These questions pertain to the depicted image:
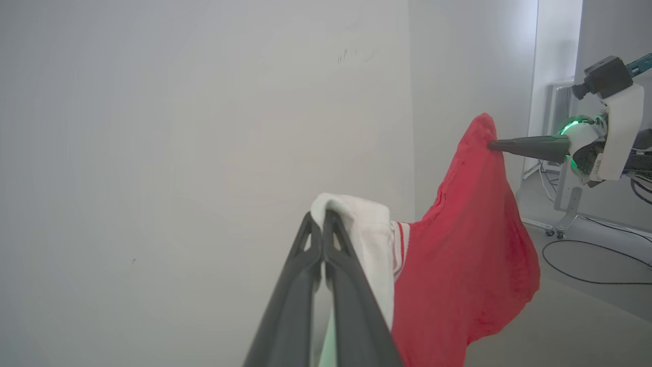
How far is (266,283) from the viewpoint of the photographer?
20.07 inches
